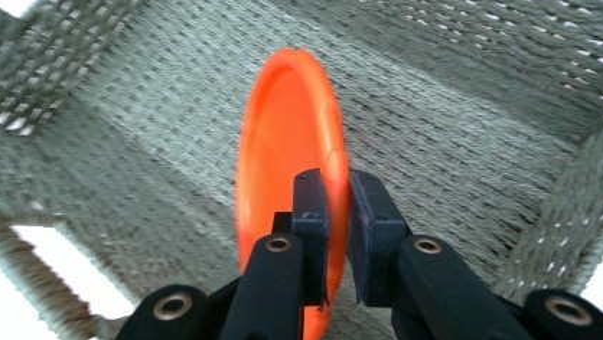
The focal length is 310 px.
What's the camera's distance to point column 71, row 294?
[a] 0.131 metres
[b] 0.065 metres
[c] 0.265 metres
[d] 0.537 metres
a
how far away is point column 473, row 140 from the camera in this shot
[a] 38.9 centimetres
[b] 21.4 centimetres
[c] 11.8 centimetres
b
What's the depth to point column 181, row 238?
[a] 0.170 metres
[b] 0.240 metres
b
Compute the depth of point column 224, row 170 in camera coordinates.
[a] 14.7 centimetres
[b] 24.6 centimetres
b
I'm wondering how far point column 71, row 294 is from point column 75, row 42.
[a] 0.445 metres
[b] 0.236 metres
b
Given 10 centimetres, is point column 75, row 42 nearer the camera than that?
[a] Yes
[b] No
b
